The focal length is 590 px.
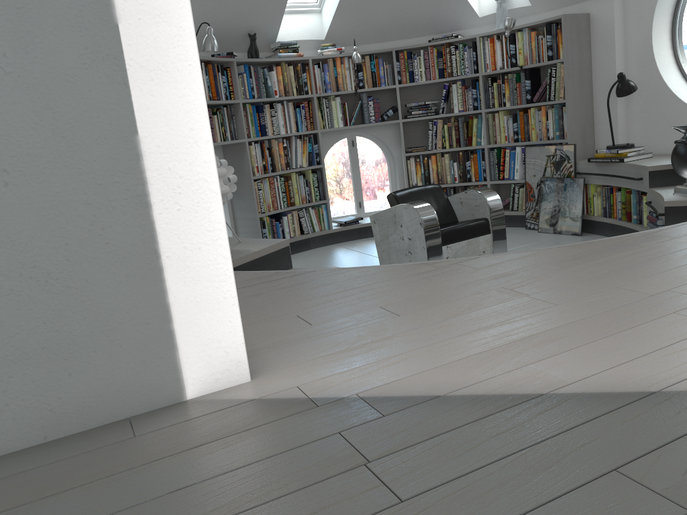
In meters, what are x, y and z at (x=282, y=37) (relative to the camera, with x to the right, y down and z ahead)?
(-0.65, -2.17, 6.38)

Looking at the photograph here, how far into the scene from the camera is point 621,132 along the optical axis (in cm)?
563

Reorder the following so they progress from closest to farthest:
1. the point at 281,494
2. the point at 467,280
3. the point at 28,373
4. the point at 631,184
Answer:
the point at 281,494 < the point at 28,373 < the point at 467,280 < the point at 631,184

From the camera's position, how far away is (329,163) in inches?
1299

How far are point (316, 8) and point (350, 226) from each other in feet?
7.94

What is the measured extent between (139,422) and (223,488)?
1.27ft

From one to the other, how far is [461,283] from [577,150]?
13.9 ft

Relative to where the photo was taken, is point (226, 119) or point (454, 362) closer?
point (454, 362)

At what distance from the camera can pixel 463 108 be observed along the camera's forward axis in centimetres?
651

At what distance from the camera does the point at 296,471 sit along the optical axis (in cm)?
107

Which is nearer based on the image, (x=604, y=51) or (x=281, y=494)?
(x=281, y=494)

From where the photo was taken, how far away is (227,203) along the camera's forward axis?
6.16m

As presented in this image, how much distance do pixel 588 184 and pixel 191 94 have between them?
5.09 meters

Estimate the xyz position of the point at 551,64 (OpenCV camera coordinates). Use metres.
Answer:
(2.06, -1.73, 5.89)

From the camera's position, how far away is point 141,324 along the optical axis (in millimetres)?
1358

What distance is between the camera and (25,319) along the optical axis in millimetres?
1254

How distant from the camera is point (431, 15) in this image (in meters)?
6.41

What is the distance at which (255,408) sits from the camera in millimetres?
1339

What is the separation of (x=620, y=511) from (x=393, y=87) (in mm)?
6061

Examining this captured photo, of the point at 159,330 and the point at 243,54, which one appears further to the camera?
the point at 243,54

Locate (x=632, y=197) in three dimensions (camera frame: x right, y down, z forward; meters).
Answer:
(2.46, -0.36, 5.06)

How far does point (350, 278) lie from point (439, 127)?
180 inches

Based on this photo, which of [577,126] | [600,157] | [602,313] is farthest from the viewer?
[577,126]
